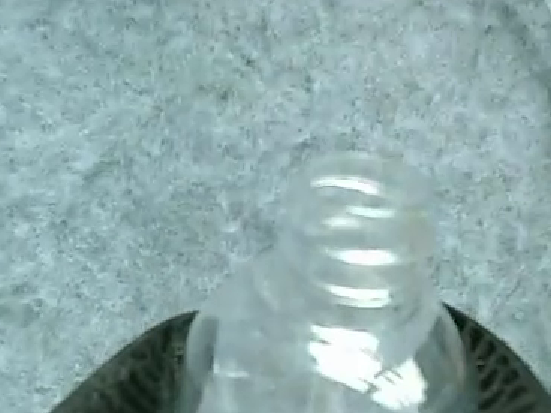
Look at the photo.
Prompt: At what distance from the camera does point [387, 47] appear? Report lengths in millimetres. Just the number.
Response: 209

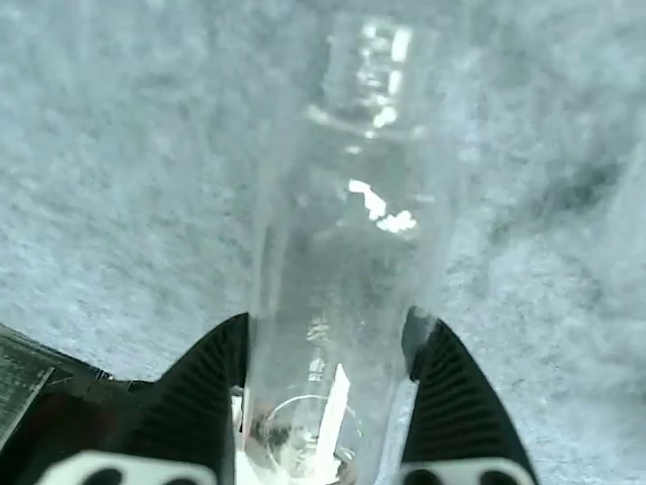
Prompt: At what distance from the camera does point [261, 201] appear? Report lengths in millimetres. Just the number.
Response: 123

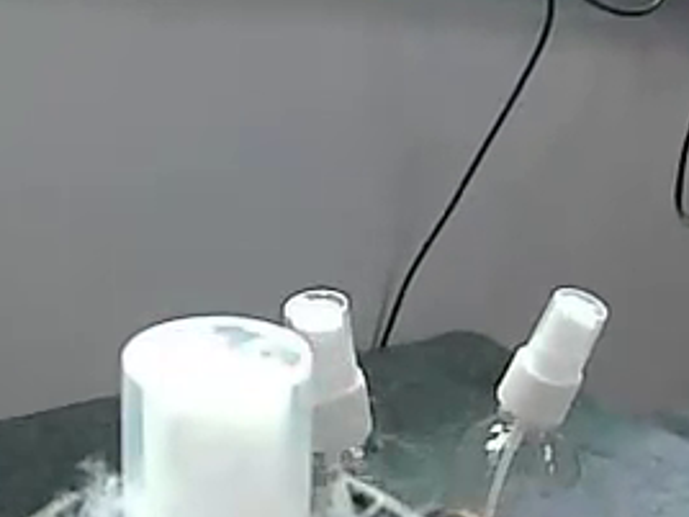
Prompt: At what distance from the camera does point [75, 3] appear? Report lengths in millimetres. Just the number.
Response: 513

